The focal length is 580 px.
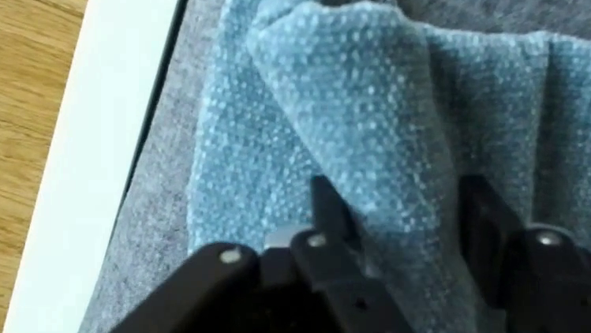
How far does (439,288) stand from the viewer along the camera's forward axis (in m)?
0.15

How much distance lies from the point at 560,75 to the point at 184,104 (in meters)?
0.13

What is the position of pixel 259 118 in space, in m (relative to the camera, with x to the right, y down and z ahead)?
(-0.011, -0.015, 0.175)

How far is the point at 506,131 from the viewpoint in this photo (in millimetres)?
172

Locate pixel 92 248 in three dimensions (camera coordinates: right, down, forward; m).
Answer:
(-0.103, 0.041, 0.293)

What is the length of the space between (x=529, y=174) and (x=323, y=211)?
0.07 meters

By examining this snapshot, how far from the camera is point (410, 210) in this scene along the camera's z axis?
0.481ft

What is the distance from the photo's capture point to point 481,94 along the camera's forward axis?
0.557ft

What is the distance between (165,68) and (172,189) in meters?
0.09

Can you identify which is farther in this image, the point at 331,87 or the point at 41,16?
the point at 41,16

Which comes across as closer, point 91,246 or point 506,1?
point 506,1

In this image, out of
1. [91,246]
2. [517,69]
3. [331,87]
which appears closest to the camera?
[331,87]

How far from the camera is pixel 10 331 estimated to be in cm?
30.7

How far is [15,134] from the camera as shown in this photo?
2.121 feet

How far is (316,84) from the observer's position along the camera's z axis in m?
0.14

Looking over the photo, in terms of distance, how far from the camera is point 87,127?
288mm

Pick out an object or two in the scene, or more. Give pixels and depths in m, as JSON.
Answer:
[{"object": "towel", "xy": [361, 76], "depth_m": 0.139}]

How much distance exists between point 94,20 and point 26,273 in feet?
0.45
